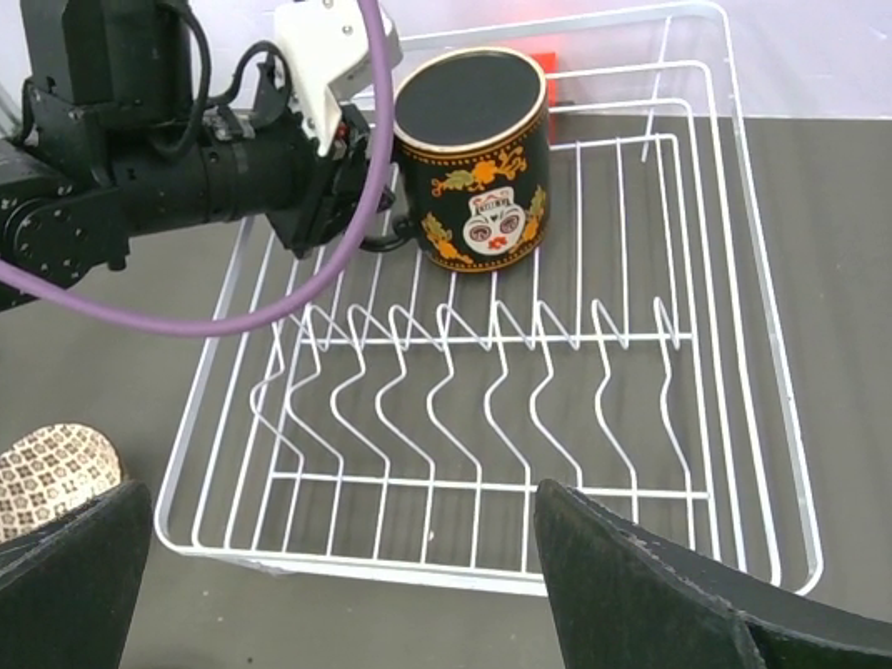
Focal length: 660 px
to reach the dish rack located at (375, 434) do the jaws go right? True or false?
true
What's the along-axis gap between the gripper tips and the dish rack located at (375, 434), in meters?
0.202m
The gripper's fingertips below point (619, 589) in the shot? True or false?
false
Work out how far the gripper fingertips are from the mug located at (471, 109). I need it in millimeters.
341mm
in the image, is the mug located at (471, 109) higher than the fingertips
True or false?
true
